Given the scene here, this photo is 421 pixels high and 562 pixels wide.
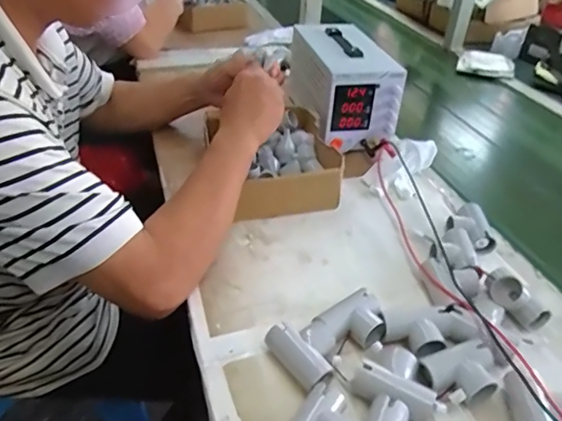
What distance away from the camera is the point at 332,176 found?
0.695m

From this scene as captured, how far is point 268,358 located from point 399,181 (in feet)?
1.268

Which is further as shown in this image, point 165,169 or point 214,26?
point 214,26

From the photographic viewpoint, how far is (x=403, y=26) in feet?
5.639

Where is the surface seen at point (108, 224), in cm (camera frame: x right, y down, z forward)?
(-17.8, 1.4, 50.5)

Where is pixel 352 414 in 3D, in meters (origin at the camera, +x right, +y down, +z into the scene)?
(0.067, 0.191, 0.457)

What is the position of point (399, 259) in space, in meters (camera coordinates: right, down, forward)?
(0.153, 0.063, 0.632)

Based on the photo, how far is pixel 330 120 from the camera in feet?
2.680

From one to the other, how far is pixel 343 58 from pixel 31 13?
46.1 cm

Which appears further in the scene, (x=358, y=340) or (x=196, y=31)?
(x=196, y=31)

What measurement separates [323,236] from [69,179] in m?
0.333

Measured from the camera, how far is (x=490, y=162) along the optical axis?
153.3cm

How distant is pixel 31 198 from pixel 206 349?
0.763ft

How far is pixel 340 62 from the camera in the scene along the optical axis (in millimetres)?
799

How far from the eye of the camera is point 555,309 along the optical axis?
1.906ft

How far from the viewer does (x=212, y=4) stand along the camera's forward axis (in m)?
1.450

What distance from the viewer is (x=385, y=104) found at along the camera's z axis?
818 mm

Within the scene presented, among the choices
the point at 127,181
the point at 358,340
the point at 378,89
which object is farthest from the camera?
the point at 127,181

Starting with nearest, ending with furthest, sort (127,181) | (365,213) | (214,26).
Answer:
(365,213), (214,26), (127,181)

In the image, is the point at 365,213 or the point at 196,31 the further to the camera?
the point at 196,31

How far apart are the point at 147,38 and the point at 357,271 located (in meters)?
0.897

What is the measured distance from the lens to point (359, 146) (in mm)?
864

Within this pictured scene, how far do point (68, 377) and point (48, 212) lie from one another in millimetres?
349
